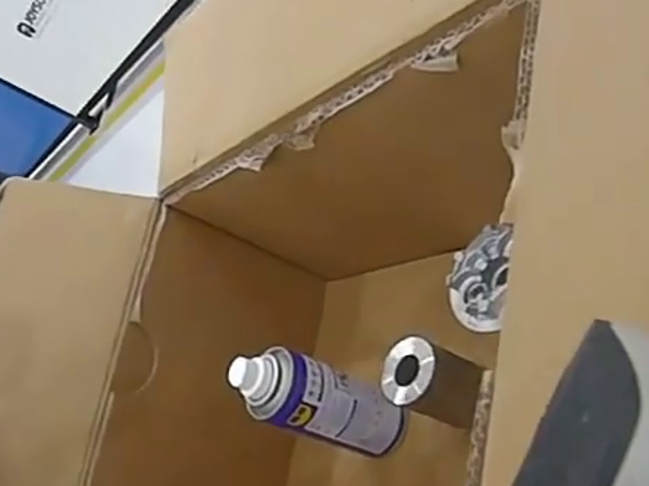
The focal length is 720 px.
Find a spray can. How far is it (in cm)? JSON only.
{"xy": [287, 388], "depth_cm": 39.4}
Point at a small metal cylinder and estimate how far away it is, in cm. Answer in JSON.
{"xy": [423, 378], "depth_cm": 36.7}
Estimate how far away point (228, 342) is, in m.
0.509
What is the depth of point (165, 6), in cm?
311.8
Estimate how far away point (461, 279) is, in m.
0.357
